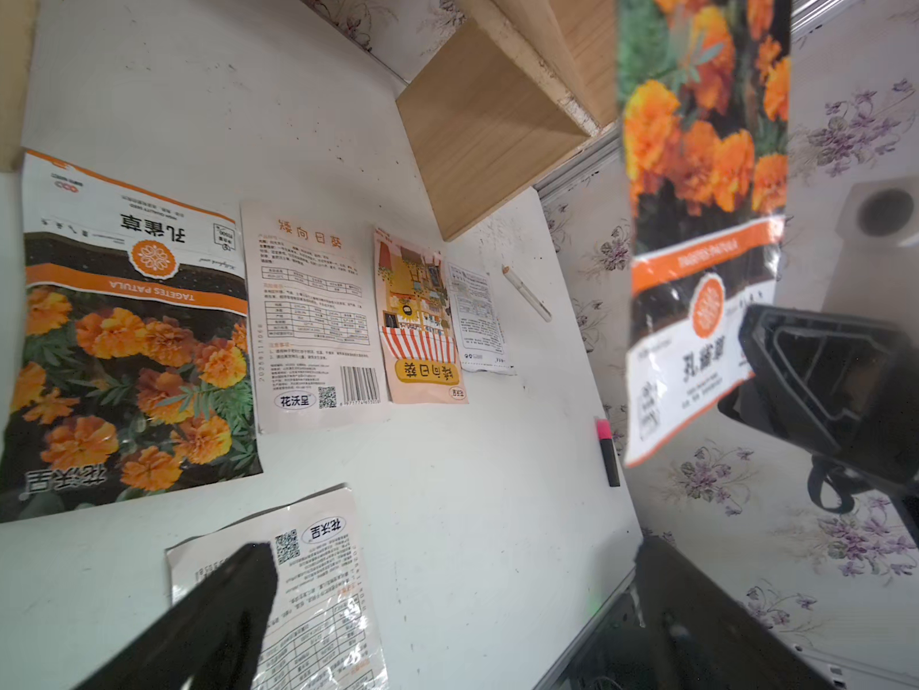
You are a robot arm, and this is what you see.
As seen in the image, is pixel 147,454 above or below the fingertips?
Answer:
above
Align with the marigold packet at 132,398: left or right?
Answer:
left
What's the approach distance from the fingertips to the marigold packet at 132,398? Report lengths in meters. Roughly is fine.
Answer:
0.11 m
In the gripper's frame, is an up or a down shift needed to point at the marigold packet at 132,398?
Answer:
down
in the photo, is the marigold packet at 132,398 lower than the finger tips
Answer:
no
